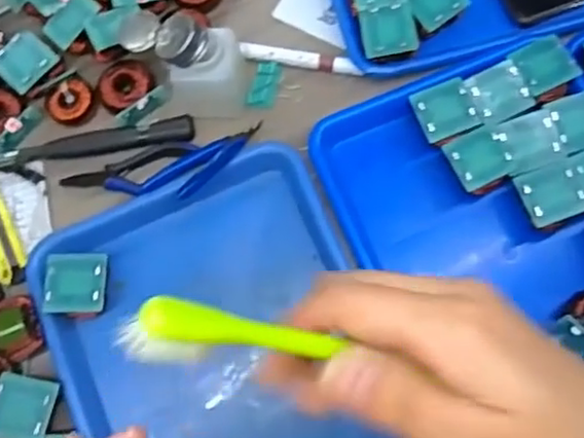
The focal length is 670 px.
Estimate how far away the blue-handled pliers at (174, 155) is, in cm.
58.3
